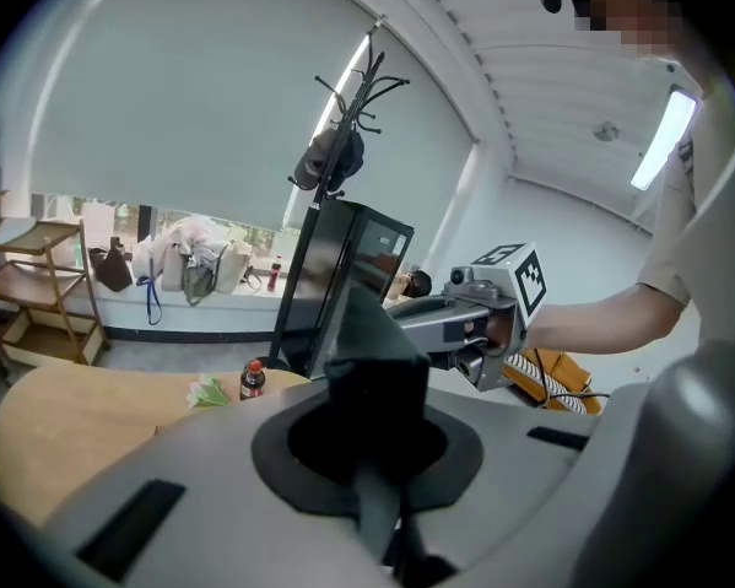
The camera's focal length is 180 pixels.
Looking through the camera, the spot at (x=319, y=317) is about 90 centimeters away.
